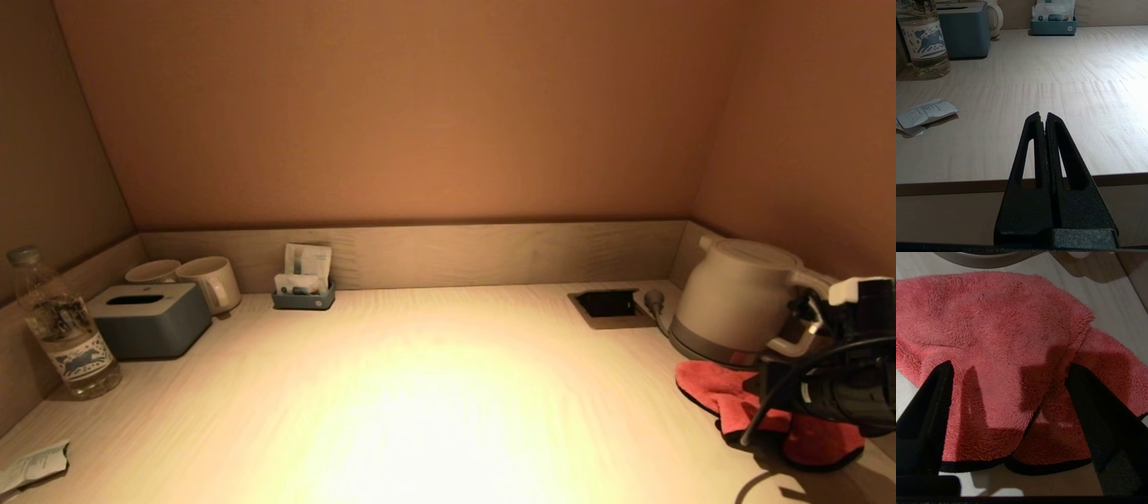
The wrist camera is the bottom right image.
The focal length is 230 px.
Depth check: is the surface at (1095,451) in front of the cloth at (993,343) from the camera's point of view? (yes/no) Yes.
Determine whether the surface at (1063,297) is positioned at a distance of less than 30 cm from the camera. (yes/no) Yes.
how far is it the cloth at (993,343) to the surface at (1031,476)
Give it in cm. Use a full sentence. As the crow flies, the cloth at (993,343) to the surface at (1031,476) is 10.7 cm.
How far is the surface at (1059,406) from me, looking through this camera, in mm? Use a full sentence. In camera coordinates, the surface at (1059,406) has a depth of 154 mm.
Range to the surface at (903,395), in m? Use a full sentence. The surface at (903,395) appears at a camera distance of 0.163 m.
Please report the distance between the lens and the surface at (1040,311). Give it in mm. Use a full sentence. The camera is separated from the surface at (1040,311) by 124 mm.
